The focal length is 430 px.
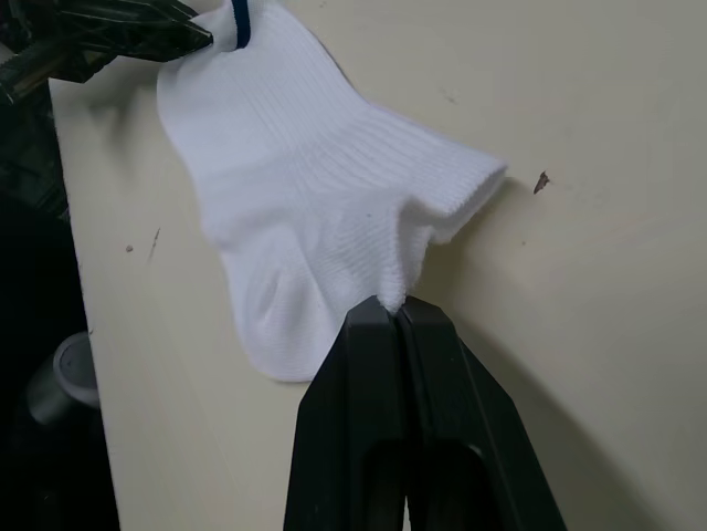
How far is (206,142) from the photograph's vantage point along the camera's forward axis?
0.623ft

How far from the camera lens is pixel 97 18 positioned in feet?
0.698

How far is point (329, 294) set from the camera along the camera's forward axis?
11.4 centimetres

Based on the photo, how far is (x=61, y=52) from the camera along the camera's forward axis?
0.223 metres

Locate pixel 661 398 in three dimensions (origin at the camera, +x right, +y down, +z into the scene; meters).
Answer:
(0.064, 0.028, 0.088)

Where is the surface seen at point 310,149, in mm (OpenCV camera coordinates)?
(-15, -41, 154)

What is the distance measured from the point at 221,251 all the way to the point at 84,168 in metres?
0.132

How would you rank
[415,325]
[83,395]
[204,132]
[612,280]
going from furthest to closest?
[83,395], [204,132], [612,280], [415,325]

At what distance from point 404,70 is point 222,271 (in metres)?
0.101

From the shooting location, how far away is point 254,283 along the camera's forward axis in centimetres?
13.8

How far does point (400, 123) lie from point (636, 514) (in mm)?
117

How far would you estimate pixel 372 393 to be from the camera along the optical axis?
64 millimetres

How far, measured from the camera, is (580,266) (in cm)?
10.5

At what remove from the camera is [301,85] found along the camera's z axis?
17.5 cm

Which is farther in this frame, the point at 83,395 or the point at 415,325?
the point at 83,395

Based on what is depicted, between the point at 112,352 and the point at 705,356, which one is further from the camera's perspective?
the point at 112,352

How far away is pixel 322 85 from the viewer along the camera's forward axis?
0.170 metres

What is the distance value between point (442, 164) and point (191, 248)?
108 millimetres

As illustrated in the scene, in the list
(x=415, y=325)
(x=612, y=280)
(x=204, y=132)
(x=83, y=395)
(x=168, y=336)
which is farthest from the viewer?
(x=83, y=395)

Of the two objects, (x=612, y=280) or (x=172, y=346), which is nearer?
(x=612, y=280)

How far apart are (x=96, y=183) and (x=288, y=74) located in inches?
4.75

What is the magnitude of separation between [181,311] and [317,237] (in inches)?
2.72

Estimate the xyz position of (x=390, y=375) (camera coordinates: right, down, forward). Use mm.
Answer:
(6, 17, 66)
